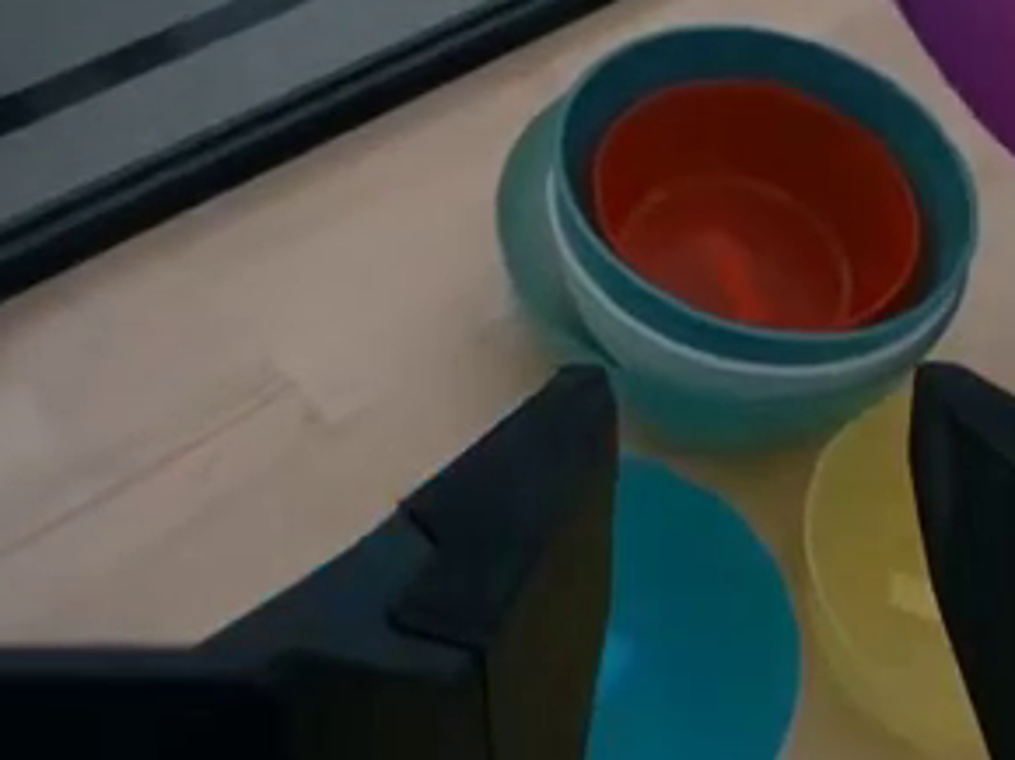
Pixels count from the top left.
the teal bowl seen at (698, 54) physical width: 148 mm
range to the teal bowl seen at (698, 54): 433 mm
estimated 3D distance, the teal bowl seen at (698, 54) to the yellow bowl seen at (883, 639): 219 mm
